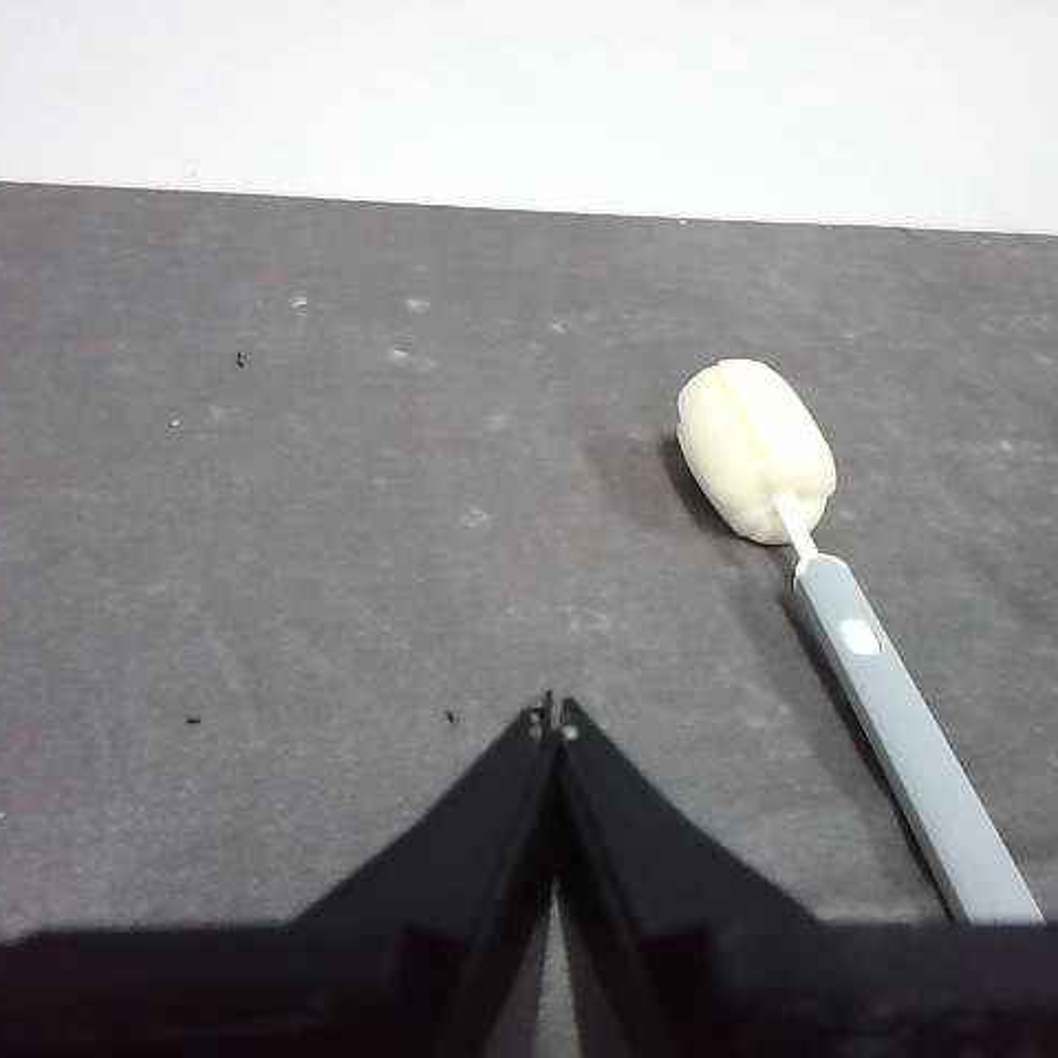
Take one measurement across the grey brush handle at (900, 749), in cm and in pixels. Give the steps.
True size ~ 1.9 cm
Edge pixels: (879, 761), (940, 730)
Size in the image = sqrt((940 - 879)**2 + (761 - 730)**2) = 68 px
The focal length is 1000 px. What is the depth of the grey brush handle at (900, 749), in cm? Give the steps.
Depth = focal length * true size / size in the image = 1000 * 1.9 / 68 = 27.9 cm
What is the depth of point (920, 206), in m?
0.81
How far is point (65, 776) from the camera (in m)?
0.26
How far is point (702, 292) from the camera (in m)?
0.64
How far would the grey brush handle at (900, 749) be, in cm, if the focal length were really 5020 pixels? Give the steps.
Depth = focal length * true size / size in the image = 5020 * 1.9 / 68 = 140.3 cm
